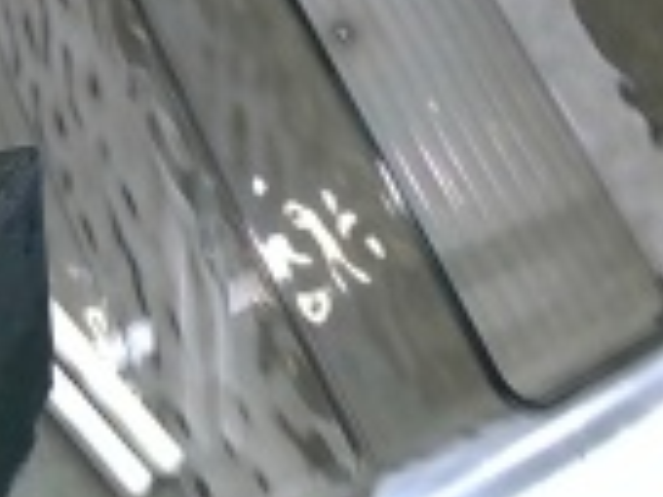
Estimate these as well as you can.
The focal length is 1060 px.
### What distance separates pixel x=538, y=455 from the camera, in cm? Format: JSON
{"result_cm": 31.5}

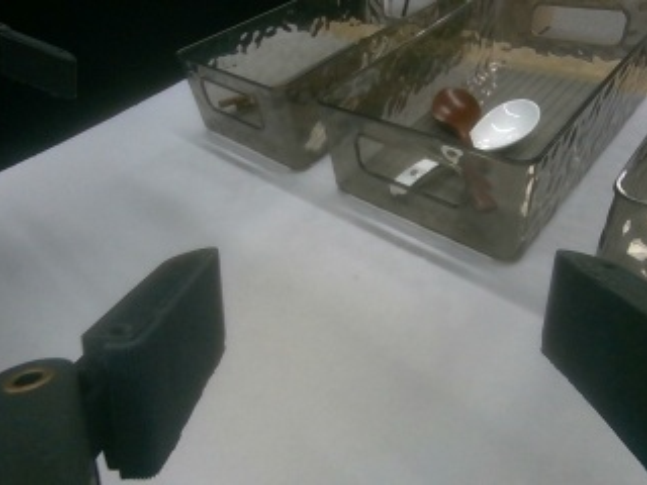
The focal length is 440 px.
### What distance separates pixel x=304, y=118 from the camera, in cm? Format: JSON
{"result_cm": 34.9}

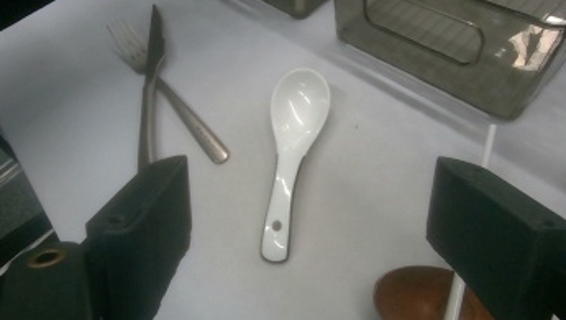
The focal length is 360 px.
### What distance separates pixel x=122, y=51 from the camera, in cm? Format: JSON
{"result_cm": 33.5}

